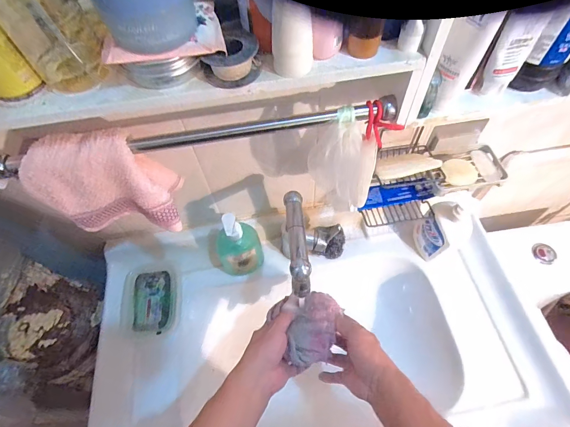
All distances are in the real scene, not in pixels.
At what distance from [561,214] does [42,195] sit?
3.886 ft

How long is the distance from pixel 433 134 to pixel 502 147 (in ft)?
0.56

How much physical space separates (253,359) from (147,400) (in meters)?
0.28

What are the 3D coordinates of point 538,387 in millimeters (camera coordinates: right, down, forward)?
(428, 294, 550)

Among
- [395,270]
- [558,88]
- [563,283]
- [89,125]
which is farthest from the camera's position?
[563,283]

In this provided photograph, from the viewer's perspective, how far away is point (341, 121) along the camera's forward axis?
0.39 m

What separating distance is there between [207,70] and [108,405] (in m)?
0.57

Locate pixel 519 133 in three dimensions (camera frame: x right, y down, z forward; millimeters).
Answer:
(442, -151, 614)

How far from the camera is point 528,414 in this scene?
539mm

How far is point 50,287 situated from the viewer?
0.54m

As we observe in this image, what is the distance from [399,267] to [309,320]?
0.33 meters

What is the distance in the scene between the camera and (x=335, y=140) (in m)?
0.39

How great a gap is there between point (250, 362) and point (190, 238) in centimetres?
32.9

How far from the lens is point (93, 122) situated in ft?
1.21

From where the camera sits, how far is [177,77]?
12.51 inches

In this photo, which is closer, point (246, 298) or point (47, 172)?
point (47, 172)

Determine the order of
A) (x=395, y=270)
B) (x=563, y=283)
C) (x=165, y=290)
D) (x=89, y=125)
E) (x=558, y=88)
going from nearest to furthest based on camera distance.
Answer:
(x=89, y=125)
(x=558, y=88)
(x=165, y=290)
(x=395, y=270)
(x=563, y=283)

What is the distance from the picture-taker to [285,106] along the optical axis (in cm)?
46.7

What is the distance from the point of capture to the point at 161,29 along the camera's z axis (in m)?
0.28

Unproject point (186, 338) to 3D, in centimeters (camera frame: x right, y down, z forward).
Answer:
(-19.8, 25.1, 65.2)

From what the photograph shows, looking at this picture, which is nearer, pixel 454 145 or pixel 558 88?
pixel 558 88

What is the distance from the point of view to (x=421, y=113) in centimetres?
38.9

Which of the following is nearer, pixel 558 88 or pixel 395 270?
pixel 558 88
